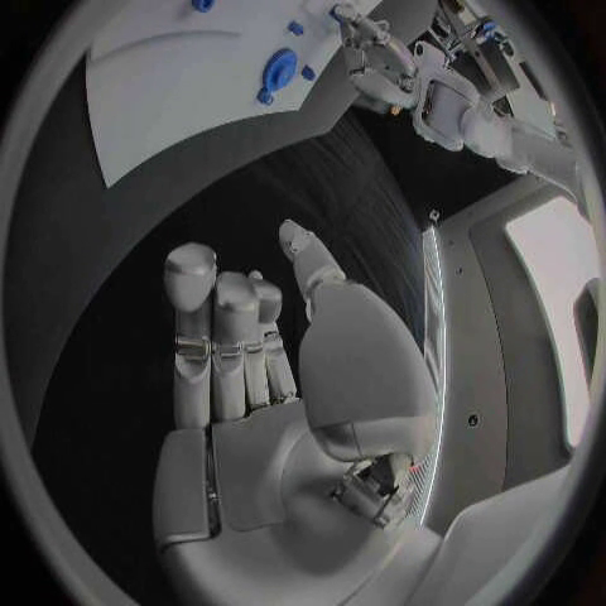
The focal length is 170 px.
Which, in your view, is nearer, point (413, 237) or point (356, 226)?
point (356, 226)

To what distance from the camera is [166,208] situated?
0.218 metres

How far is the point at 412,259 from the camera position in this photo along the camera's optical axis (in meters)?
1.660

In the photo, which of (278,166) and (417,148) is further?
(417,148)

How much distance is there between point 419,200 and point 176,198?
10.009 feet

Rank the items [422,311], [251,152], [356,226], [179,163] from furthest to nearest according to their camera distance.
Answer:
[422,311]
[356,226]
[251,152]
[179,163]

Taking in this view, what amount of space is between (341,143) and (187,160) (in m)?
1.683

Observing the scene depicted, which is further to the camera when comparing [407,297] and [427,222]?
[427,222]

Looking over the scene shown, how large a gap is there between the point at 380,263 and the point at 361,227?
26.4 cm

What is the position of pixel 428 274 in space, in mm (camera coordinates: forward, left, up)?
(1773, -1632, 274)

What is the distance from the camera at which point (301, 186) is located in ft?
2.885

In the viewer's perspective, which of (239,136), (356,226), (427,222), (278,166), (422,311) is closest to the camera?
(239,136)

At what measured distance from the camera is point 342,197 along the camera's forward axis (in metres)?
1.117

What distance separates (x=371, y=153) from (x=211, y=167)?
2.313 meters

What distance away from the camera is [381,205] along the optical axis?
4.920 ft

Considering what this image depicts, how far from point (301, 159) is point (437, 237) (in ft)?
7.673

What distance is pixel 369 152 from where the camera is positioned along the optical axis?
5.677 feet

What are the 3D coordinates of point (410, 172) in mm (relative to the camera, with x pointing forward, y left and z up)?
(1957, -1685, 1560)

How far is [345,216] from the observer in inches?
42.41

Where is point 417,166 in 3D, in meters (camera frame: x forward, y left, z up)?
(1.852, -1.746, 1.605)

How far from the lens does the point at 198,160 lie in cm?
21.1

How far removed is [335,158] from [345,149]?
31.9 centimetres

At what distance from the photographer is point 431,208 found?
81.75 inches
